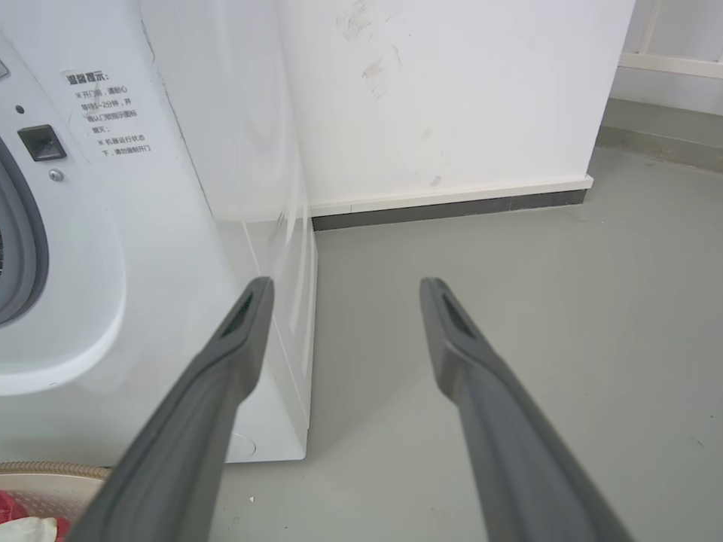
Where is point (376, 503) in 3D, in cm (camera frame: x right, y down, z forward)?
(2.0, 30.8, 49.1)

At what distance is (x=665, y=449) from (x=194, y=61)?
2.326ft

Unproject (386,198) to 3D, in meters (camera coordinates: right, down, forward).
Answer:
(0.060, -0.180, 0.922)

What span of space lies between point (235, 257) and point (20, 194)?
0.524ft

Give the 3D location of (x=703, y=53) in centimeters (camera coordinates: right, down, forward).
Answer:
(102.3, -64.9, 110.0)

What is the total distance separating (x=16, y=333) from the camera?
344 millimetres

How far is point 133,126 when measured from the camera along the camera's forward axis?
0.20m

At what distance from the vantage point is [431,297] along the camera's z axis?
4.16 inches

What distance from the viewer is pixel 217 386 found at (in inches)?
2.99

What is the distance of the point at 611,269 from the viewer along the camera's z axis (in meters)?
0.79

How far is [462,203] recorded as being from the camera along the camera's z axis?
0.94 metres

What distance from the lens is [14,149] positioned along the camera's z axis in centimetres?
22.7

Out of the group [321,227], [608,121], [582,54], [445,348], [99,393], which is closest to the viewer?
[445,348]

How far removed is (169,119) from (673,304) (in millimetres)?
862

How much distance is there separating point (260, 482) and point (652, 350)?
66.0 centimetres

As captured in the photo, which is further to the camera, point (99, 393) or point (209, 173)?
point (99, 393)

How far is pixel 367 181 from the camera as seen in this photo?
2.949 feet

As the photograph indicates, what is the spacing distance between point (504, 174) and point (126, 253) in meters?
0.84

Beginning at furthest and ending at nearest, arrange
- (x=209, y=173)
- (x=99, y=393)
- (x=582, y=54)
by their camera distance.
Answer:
1. (x=582, y=54)
2. (x=99, y=393)
3. (x=209, y=173)

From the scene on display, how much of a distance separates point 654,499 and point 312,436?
45.6 cm

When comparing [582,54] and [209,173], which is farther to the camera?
[582,54]

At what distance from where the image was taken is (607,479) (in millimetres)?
493

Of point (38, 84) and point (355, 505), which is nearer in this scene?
point (38, 84)
